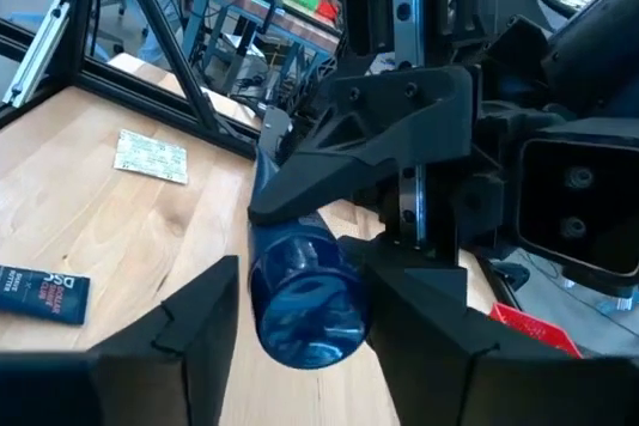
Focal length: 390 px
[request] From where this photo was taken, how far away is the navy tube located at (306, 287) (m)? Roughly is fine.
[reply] 0.09
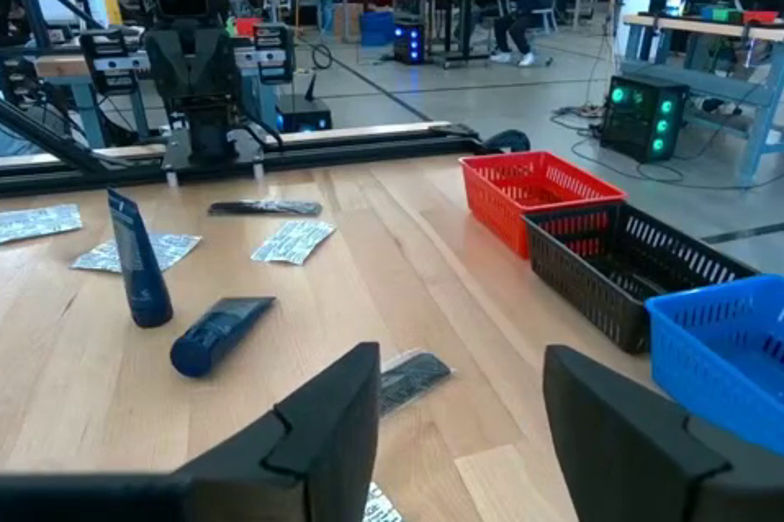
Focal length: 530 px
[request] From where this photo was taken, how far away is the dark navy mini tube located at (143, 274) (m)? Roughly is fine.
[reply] 0.38
